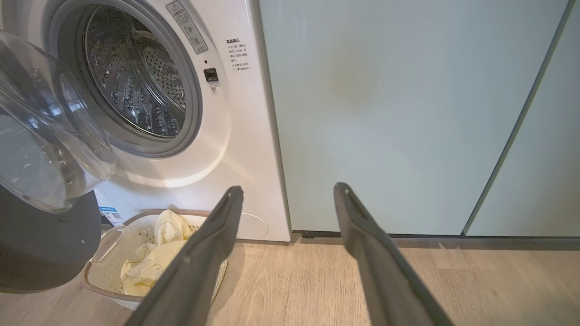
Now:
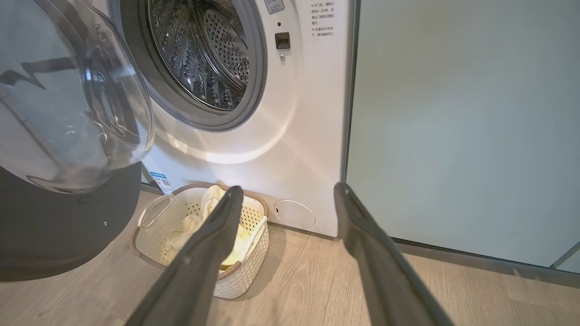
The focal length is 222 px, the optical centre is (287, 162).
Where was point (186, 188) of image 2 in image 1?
[138, 217]
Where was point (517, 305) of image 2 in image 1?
[446, 273]
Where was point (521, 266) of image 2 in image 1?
[443, 239]
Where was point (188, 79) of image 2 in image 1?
[133, 112]
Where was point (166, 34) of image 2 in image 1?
[106, 72]
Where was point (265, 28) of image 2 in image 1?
[194, 65]
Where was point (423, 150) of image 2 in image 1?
[339, 153]
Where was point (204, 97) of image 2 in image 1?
[149, 127]
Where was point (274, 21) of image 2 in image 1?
[201, 59]
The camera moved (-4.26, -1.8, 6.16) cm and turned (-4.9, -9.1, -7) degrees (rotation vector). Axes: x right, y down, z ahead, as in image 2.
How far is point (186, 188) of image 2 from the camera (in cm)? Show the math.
In image 1: (138, 217)
Lens distortion: small
Corrected for the turn = (138, 217) rotated by (4.9, 9.1, 7) degrees = (182, 179)
Disparity in y = 179 − 188 = -9 px, too small to triangulate
Depth ≈ 59.8 cm
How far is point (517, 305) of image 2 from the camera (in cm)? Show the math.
In image 1: (446, 273)
Lens distortion: too large to triangulate
Depth ≈ 43.1 cm
